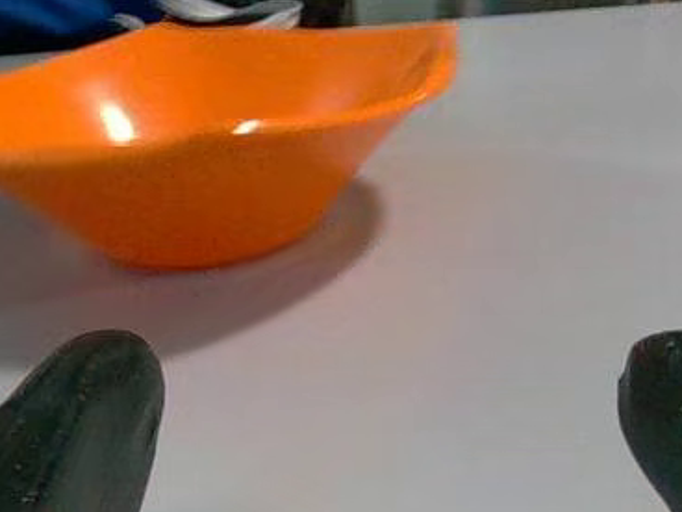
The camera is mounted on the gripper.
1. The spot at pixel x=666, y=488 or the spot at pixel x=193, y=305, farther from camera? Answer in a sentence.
Looking at the spot at pixel x=666, y=488 and the spot at pixel x=193, y=305, the one further back is the spot at pixel x=193, y=305.
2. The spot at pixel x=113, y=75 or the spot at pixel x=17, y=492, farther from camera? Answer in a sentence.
Looking at the spot at pixel x=113, y=75 and the spot at pixel x=17, y=492, the one further back is the spot at pixel x=113, y=75.
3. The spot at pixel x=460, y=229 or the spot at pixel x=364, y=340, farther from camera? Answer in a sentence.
Looking at the spot at pixel x=460, y=229 and the spot at pixel x=364, y=340, the one further back is the spot at pixel x=460, y=229.
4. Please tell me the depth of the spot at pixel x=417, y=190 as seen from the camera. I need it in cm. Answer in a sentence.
From where the picture was taken, the spot at pixel x=417, y=190 is about 32.0 cm away.
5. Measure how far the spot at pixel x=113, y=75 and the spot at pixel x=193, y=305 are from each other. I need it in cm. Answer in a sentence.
The spot at pixel x=193, y=305 lies at a distance from the spot at pixel x=113, y=75 of about 15.0 cm.
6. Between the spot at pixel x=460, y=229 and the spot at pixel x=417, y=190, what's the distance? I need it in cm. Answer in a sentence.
The Euclidean distance from the spot at pixel x=460, y=229 to the spot at pixel x=417, y=190 measures 4.6 cm.
